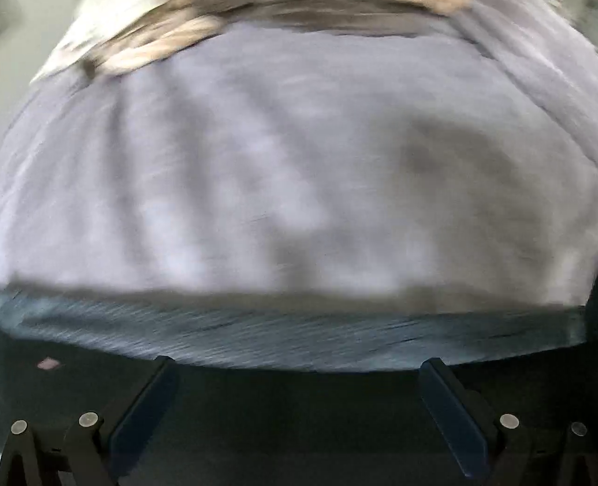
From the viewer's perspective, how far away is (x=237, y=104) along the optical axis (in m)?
0.286

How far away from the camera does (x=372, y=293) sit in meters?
0.176

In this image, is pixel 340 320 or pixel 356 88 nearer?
pixel 340 320

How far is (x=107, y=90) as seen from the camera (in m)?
0.335

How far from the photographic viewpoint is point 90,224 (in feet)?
0.697

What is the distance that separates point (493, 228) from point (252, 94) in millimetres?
278

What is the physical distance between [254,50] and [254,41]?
3.1 cm

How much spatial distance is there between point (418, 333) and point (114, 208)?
26.0 centimetres

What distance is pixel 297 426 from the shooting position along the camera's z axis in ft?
0.504

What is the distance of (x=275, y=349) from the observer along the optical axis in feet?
0.557

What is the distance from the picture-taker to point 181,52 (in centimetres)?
35.9

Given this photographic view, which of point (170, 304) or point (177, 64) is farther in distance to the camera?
point (177, 64)

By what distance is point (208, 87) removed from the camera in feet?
1.004

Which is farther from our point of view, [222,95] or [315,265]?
[222,95]

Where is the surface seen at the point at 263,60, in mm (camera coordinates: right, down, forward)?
(-46, -246, 329)

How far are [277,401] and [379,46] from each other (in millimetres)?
462

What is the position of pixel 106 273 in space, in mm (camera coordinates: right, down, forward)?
(-151, 20, 188)

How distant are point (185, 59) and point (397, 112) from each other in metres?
0.312

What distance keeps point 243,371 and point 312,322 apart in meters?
0.056

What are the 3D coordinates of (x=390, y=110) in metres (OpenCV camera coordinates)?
(0.099, -0.146, 0.280)

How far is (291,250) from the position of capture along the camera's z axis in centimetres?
19.0
